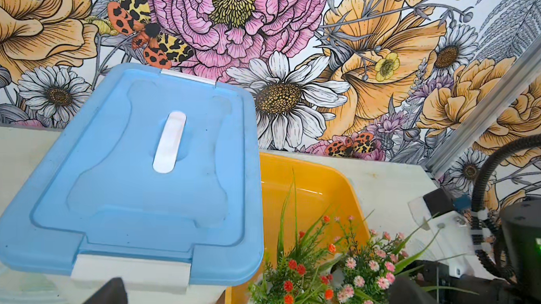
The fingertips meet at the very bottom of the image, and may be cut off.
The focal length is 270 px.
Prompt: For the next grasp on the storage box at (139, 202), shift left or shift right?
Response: left

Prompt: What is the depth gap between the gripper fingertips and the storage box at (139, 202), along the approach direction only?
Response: 158 mm

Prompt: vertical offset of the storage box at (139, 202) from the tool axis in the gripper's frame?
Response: down by 88 mm

